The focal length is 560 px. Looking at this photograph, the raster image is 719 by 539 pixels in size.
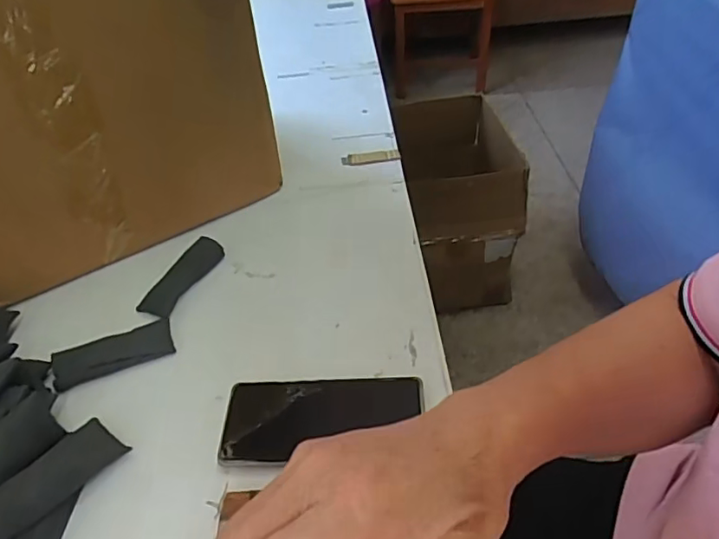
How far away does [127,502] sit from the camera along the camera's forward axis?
1.359 feet

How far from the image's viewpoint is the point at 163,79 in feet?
2.22

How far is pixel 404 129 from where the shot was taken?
1.62 m

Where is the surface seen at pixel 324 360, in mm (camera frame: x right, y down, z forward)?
(-31, 81, 495)

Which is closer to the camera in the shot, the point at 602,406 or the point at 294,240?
the point at 602,406

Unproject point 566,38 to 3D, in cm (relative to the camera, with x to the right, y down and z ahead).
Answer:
(92.1, -102.5, 246.9)

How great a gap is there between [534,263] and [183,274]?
128.0cm

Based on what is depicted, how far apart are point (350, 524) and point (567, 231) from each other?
1663mm

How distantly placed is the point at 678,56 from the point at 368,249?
49.08 inches

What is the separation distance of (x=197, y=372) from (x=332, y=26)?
2.716ft

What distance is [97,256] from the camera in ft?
2.00

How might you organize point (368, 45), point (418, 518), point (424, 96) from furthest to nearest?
point (424, 96)
point (368, 45)
point (418, 518)

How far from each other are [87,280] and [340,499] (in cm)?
51.6

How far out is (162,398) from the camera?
47.8 cm

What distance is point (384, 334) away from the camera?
52.6cm

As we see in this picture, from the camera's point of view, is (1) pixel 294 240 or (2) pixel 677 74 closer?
(1) pixel 294 240

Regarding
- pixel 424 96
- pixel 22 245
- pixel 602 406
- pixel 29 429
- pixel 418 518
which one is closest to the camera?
pixel 418 518

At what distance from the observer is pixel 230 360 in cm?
50.1

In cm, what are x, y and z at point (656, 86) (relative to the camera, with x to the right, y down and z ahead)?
(77.4, -47.8, 145.1)

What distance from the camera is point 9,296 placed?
57.4cm

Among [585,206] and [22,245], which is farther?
[585,206]

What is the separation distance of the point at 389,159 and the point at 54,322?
0.44 metres

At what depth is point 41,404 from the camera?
1.450 ft
